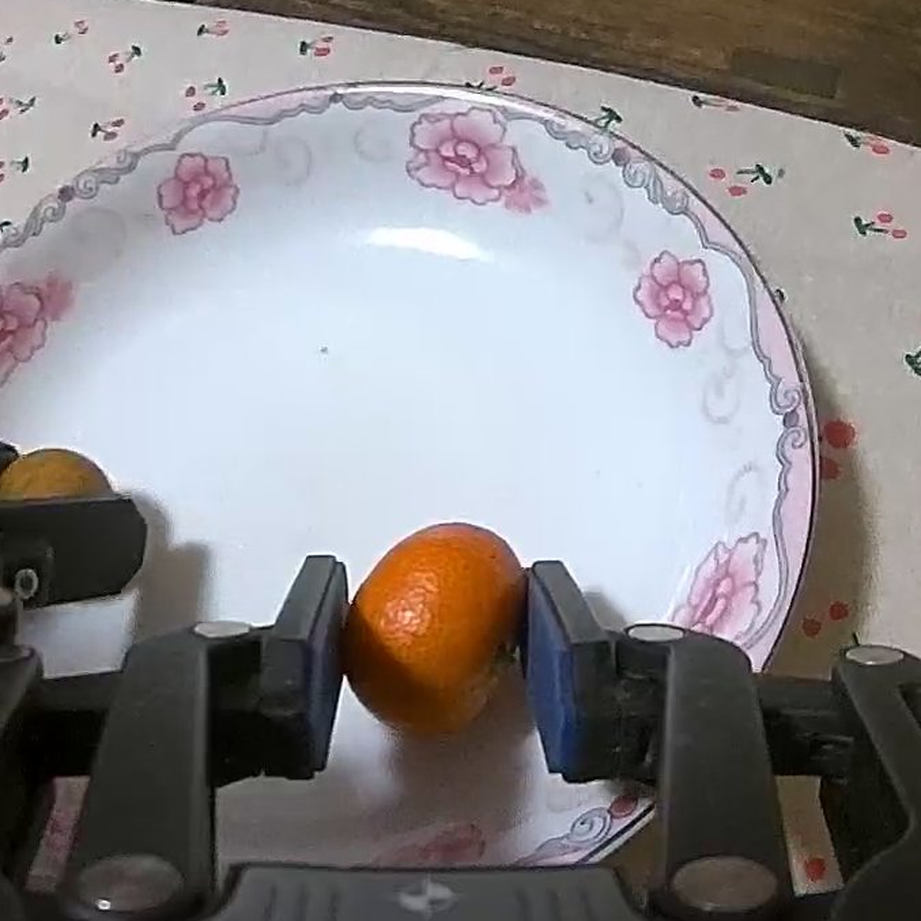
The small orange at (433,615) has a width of 22 millimeters.
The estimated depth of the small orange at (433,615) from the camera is 131 millimeters.
